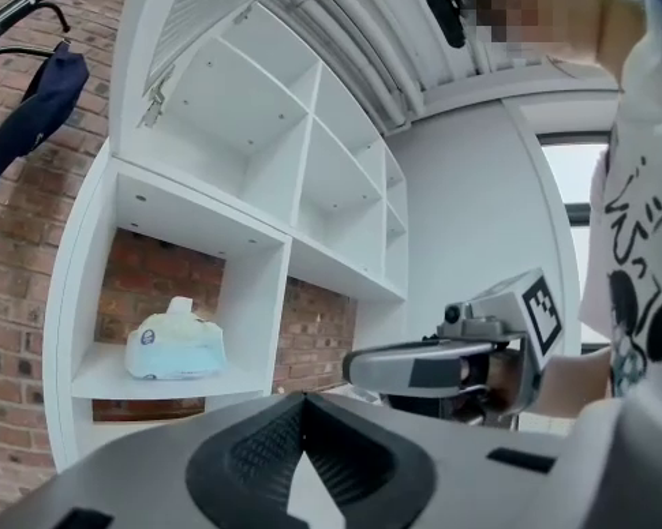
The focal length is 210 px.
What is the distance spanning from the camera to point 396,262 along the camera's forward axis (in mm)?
952

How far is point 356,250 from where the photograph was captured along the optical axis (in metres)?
0.75

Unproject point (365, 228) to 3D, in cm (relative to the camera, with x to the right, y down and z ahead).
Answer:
(12.4, -13.2, 75.6)

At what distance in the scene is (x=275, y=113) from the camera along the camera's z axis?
437mm

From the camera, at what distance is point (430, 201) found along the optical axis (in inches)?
51.10

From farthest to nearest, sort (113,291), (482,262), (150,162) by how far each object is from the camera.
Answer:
(482,262) > (113,291) > (150,162)

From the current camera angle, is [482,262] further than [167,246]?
Yes

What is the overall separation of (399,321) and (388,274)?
0.21 metres

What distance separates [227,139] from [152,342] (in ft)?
1.83

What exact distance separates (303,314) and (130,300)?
58.9 centimetres

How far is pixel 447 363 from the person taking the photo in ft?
0.39

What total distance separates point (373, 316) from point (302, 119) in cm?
82.3

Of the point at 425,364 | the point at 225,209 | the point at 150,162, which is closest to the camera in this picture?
the point at 425,364

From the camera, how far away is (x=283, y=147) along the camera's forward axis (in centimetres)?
45.8

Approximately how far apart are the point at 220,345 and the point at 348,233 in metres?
0.63

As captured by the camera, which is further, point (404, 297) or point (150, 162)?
point (404, 297)

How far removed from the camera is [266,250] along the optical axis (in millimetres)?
367

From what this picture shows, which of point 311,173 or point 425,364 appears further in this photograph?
point 311,173

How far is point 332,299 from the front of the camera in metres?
0.96

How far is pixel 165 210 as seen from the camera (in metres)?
0.24

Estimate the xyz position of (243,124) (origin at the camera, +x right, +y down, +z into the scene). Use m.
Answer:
(-0.212, -0.370, 0.460)

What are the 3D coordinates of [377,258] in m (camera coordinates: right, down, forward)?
(0.156, -0.022, 0.697)

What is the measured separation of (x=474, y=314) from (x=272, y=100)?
1.783 feet
